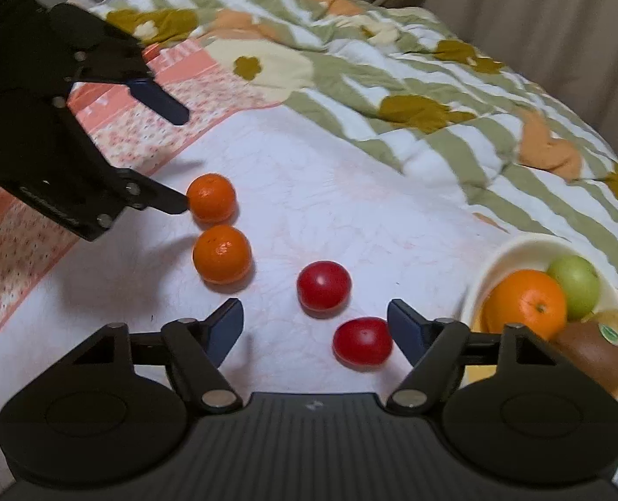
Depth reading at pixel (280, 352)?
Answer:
It's roughly 188 millimeters from the lens.
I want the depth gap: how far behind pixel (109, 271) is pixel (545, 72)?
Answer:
Roughly 630 millimeters farther from the camera.
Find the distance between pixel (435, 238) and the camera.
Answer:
It's roughly 237 millimeters from the lens.
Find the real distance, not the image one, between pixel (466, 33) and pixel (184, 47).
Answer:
1131 millimeters
